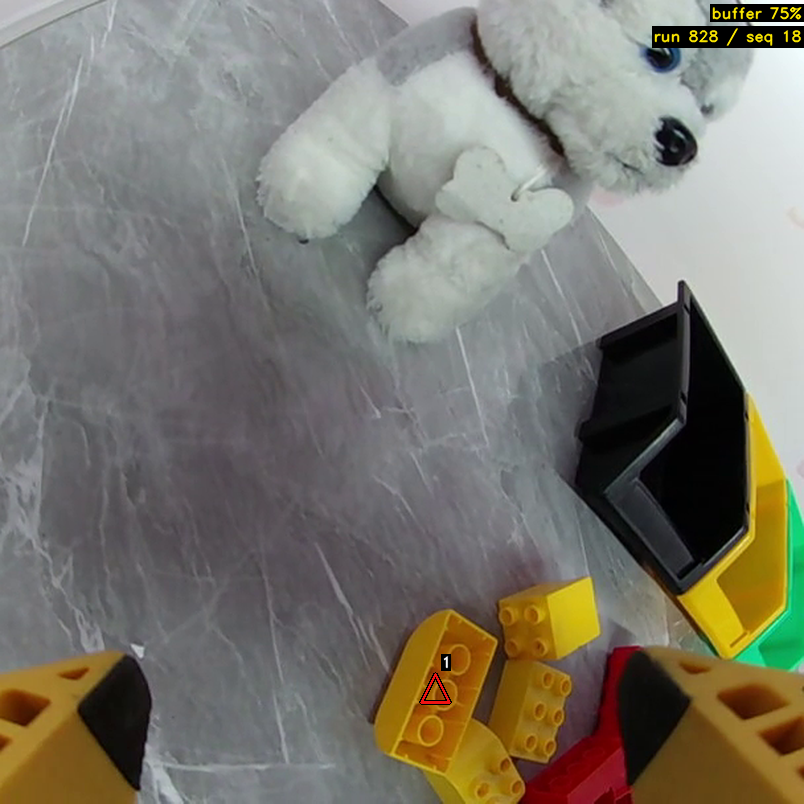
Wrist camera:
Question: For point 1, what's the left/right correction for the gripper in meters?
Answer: 0.017 m to the right

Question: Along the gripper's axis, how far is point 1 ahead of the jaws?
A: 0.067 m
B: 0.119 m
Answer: A: 0.067 m

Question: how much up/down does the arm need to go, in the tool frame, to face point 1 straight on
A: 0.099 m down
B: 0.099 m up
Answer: A: 0.099 m down

